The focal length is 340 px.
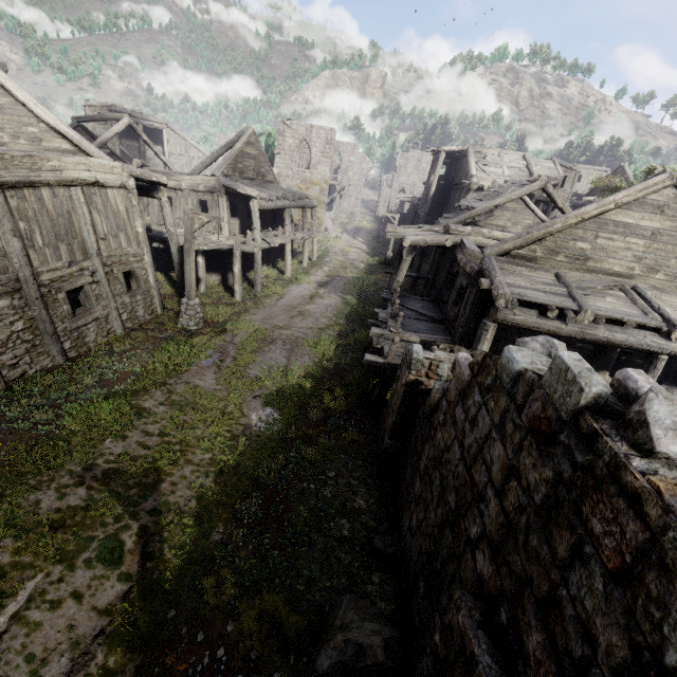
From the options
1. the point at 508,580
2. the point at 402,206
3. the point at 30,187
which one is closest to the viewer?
the point at 508,580

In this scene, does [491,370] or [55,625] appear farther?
[55,625]

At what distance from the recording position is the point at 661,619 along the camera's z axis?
162 cm

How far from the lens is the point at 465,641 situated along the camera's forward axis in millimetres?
2957

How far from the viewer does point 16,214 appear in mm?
9000

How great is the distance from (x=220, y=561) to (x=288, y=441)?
132 inches

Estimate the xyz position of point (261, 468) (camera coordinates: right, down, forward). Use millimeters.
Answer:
(-1844, 3116, 8141)

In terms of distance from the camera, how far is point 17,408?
841 cm

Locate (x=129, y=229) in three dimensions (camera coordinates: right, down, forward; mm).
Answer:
(-7831, -4104, 12688)

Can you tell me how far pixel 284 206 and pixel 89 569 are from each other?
20.7 meters

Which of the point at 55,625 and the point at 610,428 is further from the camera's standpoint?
the point at 55,625

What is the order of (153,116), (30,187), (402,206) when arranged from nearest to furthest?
1. (30,187)
2. (153,116)
3. (402,206)

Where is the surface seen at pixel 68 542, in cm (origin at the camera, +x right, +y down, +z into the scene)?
(-466, 351, 583)

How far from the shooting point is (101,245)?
11711 millimetres

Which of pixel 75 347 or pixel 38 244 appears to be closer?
pixel 38 244

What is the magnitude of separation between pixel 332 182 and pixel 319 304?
27574 mm

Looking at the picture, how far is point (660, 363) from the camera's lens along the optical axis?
906 cm

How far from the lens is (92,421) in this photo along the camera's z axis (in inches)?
335

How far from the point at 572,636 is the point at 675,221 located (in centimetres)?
1260

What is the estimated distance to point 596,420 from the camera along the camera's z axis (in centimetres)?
238

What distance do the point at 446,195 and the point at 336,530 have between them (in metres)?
34.0

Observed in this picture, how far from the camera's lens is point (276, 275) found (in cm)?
2441

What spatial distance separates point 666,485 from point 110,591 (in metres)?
7.08
